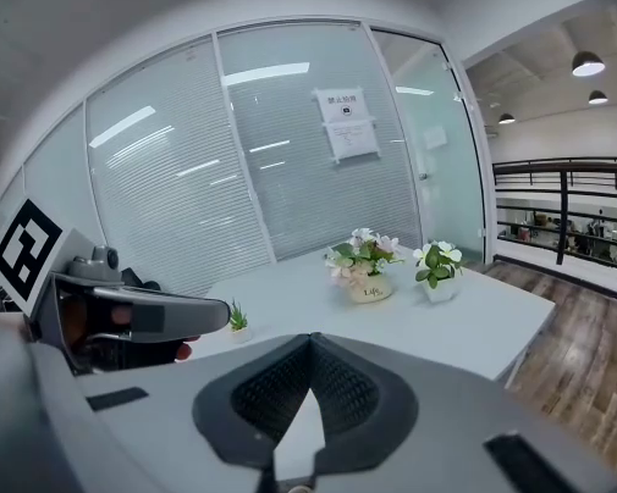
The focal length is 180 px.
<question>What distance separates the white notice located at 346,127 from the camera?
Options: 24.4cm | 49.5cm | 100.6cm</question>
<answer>100.6cm</answer>
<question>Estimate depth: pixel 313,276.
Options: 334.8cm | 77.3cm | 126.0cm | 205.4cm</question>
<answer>77.3cm</answer>
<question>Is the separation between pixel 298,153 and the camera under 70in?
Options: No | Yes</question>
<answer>Yes</answer>
